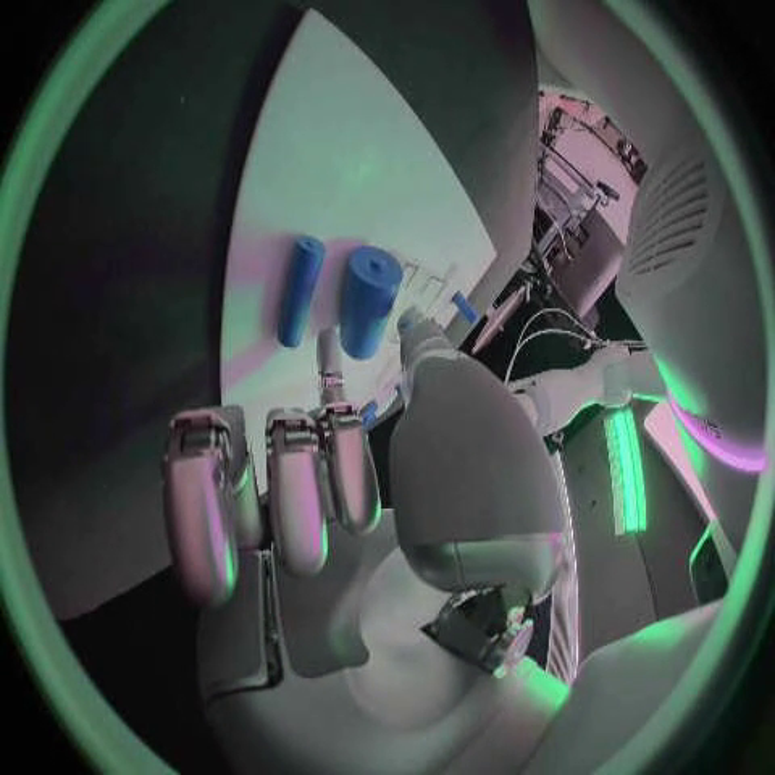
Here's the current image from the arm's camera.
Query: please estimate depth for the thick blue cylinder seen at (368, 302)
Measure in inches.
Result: about 4.8 inches
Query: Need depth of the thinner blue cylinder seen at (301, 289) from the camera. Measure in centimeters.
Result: about 9.7 centimeters
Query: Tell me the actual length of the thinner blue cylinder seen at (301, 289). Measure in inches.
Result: about 2.0 inches
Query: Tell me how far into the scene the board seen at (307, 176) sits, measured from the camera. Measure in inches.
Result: about 2.9 inches
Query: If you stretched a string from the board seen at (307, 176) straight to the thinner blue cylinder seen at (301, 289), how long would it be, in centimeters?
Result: about 4.3 centimeters
